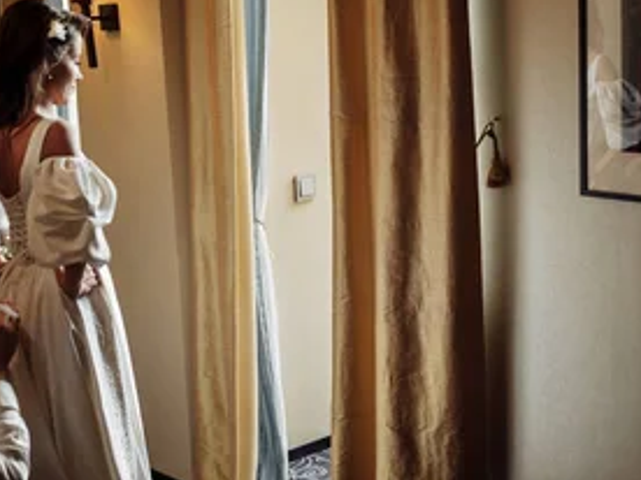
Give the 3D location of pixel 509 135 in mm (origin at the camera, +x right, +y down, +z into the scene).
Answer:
(468, -258, 3115)

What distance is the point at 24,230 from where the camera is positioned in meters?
3.05

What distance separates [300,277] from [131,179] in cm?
65

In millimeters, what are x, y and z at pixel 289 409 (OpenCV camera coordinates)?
(-107, 581, 4311)

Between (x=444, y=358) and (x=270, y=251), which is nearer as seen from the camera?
(x=444, y=358)

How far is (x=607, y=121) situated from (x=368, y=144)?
0.67 metres

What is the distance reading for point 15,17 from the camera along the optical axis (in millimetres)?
3051

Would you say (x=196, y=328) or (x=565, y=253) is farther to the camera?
(x=196, y=328)

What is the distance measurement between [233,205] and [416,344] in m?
0.81

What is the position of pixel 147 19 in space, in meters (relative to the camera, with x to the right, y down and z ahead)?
(-0.53, -0.67, 3.91)

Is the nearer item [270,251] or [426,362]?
[426,362]

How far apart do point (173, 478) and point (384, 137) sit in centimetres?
165

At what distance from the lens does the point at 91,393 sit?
292 centimetres

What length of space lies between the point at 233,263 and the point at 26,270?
87 centimetres

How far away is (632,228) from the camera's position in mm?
2873

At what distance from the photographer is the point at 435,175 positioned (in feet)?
10.1

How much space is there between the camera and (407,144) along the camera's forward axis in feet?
10.2

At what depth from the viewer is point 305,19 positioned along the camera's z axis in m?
4.13

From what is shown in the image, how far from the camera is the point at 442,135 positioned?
3.05 metres

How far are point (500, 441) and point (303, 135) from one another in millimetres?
1336

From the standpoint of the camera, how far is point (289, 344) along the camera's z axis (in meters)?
4.27
